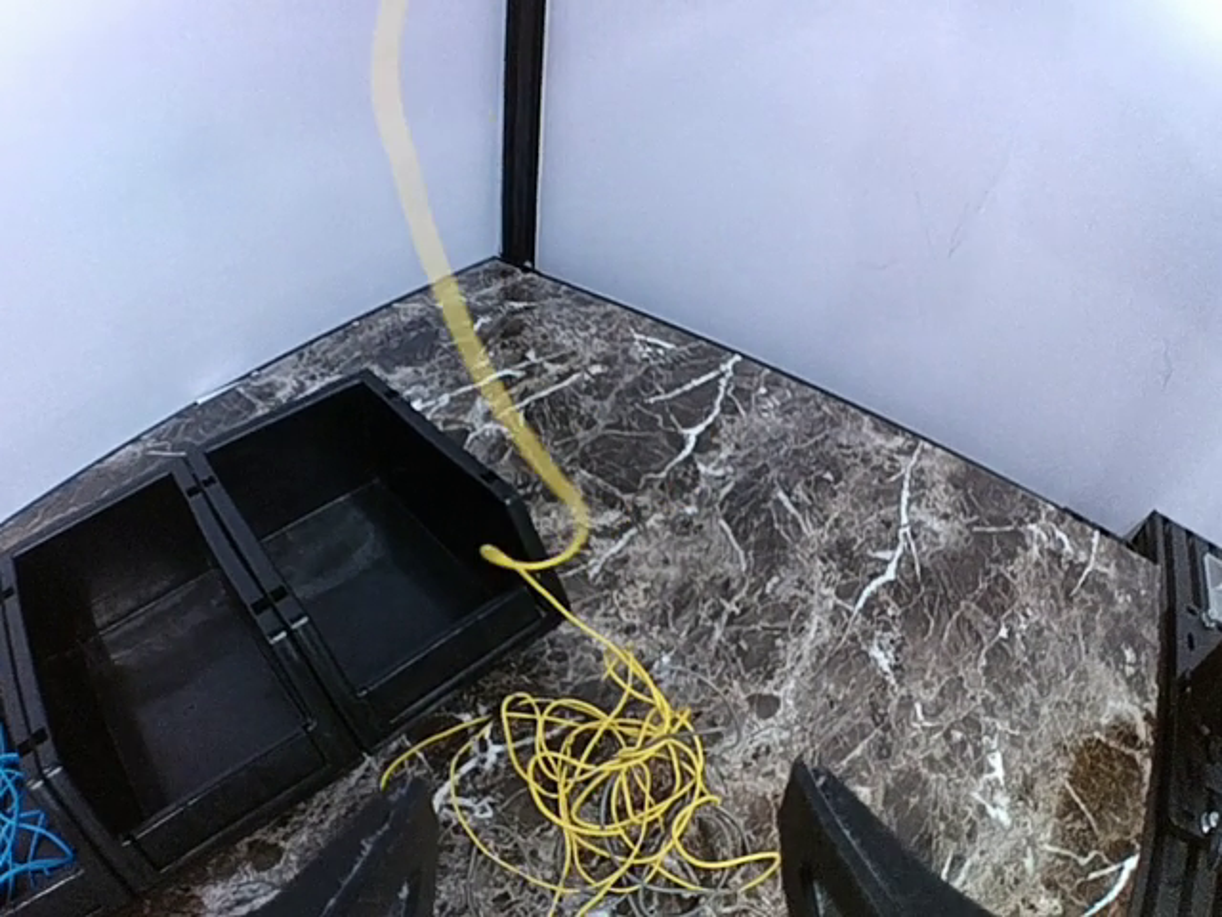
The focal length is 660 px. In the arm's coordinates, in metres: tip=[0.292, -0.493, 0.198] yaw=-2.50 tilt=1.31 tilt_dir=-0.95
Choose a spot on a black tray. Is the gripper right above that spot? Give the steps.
Black tray: pixel (358, 514)
Where the gripper would land: below the picture
Error right in the picture ~ -0.140 m
Error up in the picture ~ 0.239 m
Picture right, in the arm's axes = (cos(yaw), sin(yaw)) = (cos(-2.50), sin(-2.50)) = (-0.801, -0.598)
Picture up, in the arm's axes = (-sin(yaw), cos(yaw)) = (0.598, -0.801)
Move = error right * picture right + error up * picture up = -0.140 * (-0.801, -0.598) + 0.239 * (0.598, -0.801) = (0.255, -0.108) m
Target = tip + move = (0.292, -0.493) + (0.255, -0.108) = (0.547, -0.601) m
Length of the move = sqrt(0.255**2 + (-0.108)**2) = 0.277 m
Lined up (within 0.02 m)? 0.277 >= 0.02, so no
